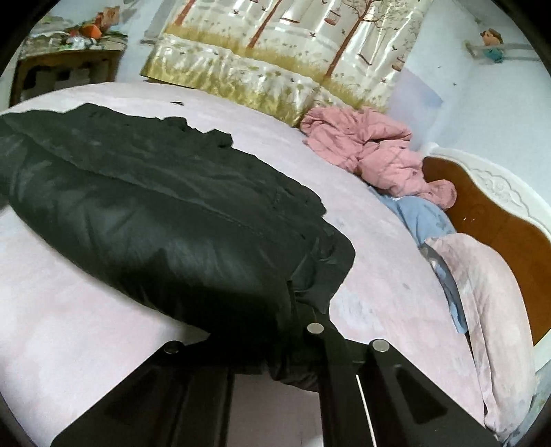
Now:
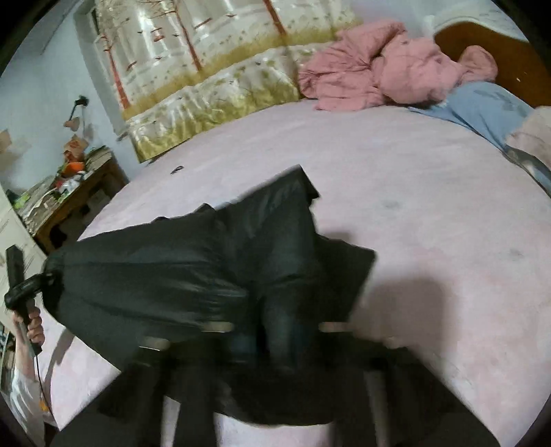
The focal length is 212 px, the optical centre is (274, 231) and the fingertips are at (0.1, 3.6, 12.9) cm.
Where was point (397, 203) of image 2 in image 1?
[343, 224]
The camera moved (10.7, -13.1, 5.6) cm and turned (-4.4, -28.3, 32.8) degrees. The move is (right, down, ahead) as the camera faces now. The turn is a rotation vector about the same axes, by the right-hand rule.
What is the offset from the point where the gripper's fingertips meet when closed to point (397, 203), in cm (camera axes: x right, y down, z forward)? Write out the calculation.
Match in image 1: (343, 224)
Lens distortion: large, but it has little effect on this depth
With the camera's turn undone = (343, 224) rotated by (4.4, 28.3, -32.8) degrees = (461, 116)
Shift in y = 116 - 203 = -87 px
Pixels from centre = 116 - 231 = -115 px
Depth = (focal length · move down - pixels from centre · move ahead) / shift = (212 · (-13.1) - (-115) · 5.6) / (-87) = (-2777.2 - (-644)) / (-87) = -2133.2 / (-87) = 24.5 cm
Right of the camera ≈ 16.4 cm
Down from the camera ≈ -3.8 cm
Offset = (right, down, depth) - fingertips = (16.4, -3.8, 24.5) - (0.1, 3.6, 12.9) = (16.3, -7.4, 11.6) cm
Would the fingertips close on that exact spot? no
